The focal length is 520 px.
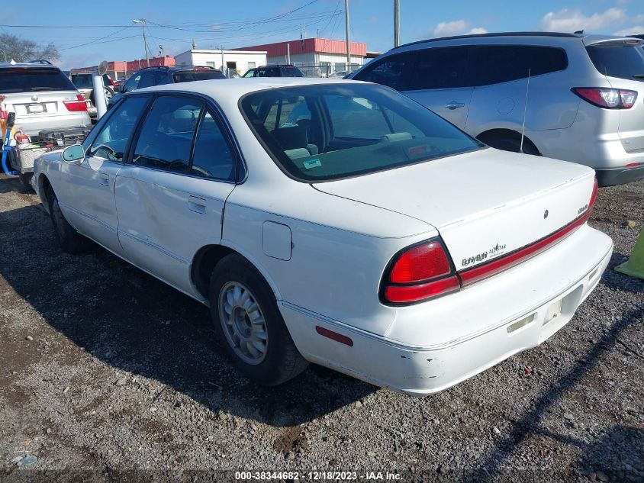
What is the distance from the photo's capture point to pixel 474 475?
2275 mm

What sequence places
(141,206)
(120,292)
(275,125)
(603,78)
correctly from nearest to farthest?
(275,125) < (141,206) < (120,292) < (603,78)

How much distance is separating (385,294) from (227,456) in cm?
113

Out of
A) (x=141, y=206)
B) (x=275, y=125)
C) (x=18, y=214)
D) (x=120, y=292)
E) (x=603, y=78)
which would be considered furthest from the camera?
(x=18, y=214)

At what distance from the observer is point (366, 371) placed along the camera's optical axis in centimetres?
222

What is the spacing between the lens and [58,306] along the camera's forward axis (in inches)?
162

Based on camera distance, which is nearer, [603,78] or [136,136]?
[136,136]

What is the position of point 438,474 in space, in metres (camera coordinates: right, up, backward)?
(0.51, -1.03, -2.30)

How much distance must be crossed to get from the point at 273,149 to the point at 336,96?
2.74 feet

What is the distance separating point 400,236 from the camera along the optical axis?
2015 millimetres

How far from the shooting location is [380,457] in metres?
2.42

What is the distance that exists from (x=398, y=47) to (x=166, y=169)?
4.58 m

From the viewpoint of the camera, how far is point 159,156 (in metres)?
3.47

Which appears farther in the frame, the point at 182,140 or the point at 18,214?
the point at 18,214

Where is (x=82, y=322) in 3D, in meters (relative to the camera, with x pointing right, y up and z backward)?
(-1.76, -0.59, -3.84)

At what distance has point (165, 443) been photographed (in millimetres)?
2569

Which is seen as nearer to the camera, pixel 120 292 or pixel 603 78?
pixel 120 292

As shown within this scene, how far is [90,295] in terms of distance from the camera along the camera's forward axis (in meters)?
4.27

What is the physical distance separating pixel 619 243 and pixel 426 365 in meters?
3.68

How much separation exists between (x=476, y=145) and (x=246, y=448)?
2.24 m

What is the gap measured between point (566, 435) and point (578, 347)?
871 mm

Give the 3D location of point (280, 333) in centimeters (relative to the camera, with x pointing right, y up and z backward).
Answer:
(-21, -46, -260)

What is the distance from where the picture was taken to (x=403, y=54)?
6776mm
